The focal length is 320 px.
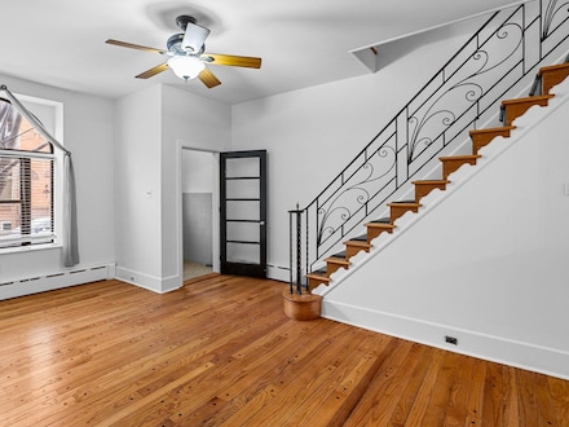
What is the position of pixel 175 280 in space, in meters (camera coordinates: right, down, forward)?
(-1.64, 0.97, 4.61)

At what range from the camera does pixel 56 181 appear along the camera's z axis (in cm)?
449

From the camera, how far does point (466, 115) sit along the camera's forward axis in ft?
13.3

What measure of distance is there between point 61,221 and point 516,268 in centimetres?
551

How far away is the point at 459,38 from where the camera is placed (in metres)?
4.02

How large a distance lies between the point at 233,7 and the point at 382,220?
289 centimetres

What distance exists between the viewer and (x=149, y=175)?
4.51m

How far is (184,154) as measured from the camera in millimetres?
6608

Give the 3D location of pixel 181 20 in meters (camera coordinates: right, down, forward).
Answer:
(-0.91, -1.70, 2.62)

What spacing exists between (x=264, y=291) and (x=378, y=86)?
3.22 meters

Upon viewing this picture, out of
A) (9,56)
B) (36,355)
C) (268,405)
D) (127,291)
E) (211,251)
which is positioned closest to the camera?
(268,405)

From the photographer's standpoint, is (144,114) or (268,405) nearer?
(268,405)

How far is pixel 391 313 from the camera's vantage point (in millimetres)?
3446

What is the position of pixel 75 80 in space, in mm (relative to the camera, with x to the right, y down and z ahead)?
(-2899, -1834, 3978)

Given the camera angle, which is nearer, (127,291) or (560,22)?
(560,22)

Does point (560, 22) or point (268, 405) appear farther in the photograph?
point (560, 22)

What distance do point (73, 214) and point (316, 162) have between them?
147 inches

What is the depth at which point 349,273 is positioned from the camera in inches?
143

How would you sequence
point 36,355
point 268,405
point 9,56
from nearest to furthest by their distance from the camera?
point 268,405 → point 36,355 → point 9,56

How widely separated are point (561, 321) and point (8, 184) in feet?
20.4

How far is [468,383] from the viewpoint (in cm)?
267

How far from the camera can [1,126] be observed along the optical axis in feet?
12.9

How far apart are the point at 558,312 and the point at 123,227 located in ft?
17.1
